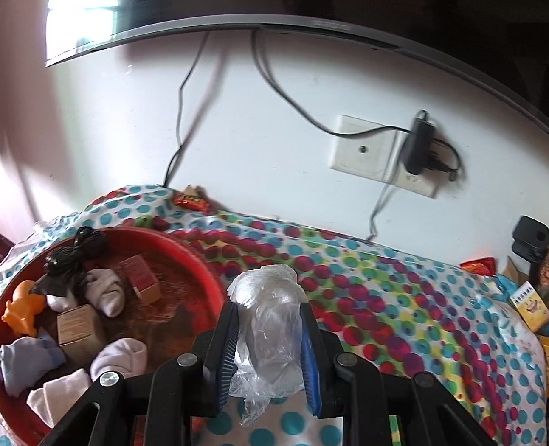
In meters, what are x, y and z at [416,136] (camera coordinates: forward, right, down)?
(0.285, 0.179, -0.112)

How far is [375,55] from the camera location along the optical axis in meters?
0.282

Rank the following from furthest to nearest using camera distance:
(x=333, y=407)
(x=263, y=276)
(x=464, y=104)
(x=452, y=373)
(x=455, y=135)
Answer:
(x=455, y=135) → (x=464, y=104) → (x=452, y=373) → (x=263, y=276) → (x=333, y=407)

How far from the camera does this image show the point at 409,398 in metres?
0.058

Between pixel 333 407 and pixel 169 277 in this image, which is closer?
pixel 333 407

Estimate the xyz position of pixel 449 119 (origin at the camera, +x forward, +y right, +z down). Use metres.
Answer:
(0.297, 0.253, -0.156)

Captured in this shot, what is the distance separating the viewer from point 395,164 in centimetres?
35.1

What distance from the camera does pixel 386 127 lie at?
32.8 cm

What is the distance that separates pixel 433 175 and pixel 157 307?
1.399 ft

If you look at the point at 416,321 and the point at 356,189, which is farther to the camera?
the point at 356,189

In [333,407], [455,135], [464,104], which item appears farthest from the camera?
[455,135]

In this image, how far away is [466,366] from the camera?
23.8 cm

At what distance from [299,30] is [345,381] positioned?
28.9 cm

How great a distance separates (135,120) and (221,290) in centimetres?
36.5

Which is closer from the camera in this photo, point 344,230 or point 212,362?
point 212,362

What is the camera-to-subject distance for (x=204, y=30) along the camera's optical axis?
0.889 ft

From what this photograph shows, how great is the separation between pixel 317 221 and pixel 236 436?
0.350 m

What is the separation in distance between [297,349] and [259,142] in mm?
341

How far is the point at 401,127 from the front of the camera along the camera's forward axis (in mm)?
325

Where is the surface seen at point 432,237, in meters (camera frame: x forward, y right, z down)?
(0.402, 0.279, 0.020)

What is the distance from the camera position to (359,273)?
37.3 centimetres

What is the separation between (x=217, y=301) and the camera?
0.267 m

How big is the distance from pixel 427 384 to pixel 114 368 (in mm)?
222
